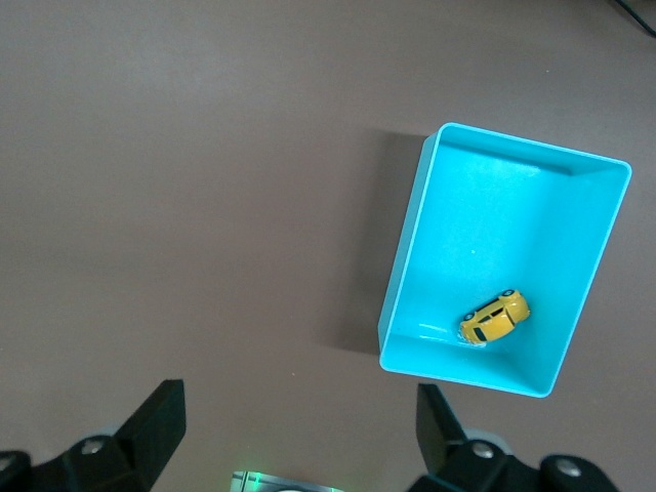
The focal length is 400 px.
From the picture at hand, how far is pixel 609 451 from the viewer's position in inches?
26.35

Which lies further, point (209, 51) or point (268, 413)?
point (268, 413)

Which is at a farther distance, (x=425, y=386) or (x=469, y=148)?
(x=469, y=148)

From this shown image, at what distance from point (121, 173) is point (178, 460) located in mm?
477

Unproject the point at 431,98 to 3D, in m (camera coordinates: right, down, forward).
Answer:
(0.139, -0.205, 0.546)

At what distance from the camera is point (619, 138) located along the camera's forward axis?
56.1 centimetres

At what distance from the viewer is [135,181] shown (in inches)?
22.16

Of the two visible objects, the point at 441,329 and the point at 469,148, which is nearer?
the point at 469,148

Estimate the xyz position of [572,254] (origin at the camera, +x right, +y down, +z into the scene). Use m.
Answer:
(0.317, 0.009, 0.516)

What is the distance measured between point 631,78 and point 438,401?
0.63 metres

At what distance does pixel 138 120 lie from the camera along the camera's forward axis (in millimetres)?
545

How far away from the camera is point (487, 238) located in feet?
1.93

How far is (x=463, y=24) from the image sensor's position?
0.53 meters

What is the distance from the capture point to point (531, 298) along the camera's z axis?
586 millimetres

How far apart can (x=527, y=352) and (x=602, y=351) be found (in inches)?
6.68

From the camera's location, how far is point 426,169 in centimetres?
46.0

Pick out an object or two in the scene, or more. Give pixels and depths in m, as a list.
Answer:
- car (494, 317): 0.574 m
- bin (405, 265): 0.471 m

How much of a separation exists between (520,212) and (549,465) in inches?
21.42
